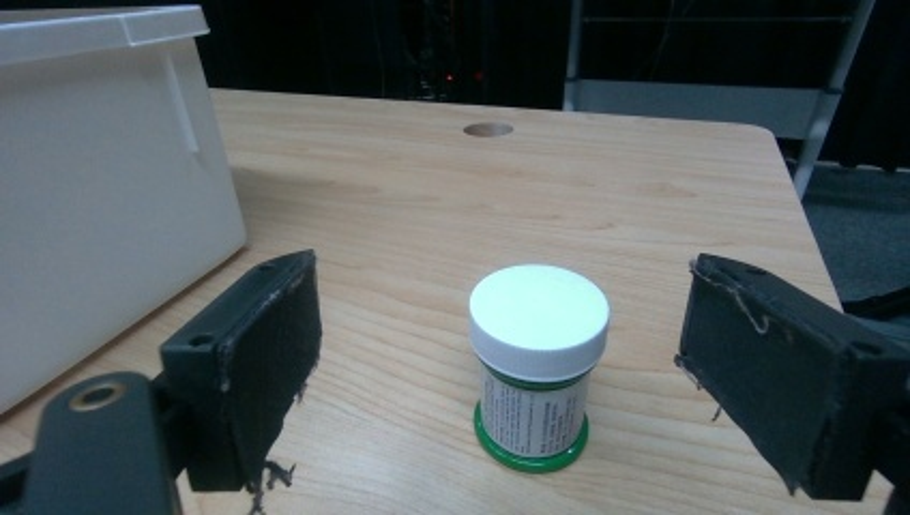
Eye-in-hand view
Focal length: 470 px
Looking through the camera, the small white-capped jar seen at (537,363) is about 5 in away.
